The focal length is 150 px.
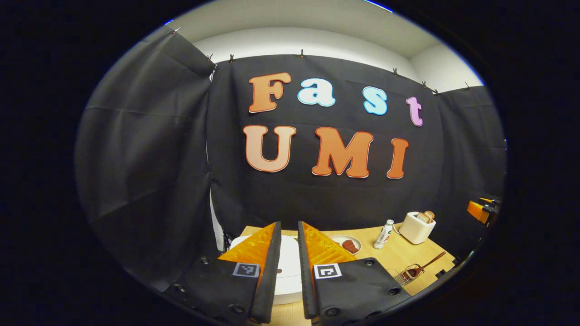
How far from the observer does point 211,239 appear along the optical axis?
0.889 m

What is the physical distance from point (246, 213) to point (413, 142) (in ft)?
4.548

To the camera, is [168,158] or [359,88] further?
[359,88]

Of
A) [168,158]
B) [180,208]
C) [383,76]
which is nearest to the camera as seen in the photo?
[168,158]

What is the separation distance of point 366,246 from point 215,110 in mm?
1378

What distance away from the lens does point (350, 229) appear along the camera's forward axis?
34.36 inches

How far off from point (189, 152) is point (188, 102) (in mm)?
361

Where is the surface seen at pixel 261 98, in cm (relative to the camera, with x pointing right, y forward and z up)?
(-20.1, 85.0, 49.5)

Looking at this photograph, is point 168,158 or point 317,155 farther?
point 317,155

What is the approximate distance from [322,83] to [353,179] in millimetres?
741

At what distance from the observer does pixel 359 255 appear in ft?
1.694

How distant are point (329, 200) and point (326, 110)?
2.104ft

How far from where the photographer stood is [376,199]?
0.838 meters

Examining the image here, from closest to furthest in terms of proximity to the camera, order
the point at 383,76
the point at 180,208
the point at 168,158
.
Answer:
1. the point at 168,158
2. the point at 180,208
3. the point at 383,76

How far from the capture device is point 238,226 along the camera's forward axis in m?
1.006

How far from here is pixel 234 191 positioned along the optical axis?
973 mm

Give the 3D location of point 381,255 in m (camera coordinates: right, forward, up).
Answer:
(0.417, 0.448, -0.481)

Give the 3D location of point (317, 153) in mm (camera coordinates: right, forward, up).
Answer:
(153, 852, 74)

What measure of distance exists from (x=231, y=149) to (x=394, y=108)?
1213 mm

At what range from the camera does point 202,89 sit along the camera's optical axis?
757 millimetres

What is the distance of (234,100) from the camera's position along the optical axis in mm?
875

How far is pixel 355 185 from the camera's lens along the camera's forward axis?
844 millimetres
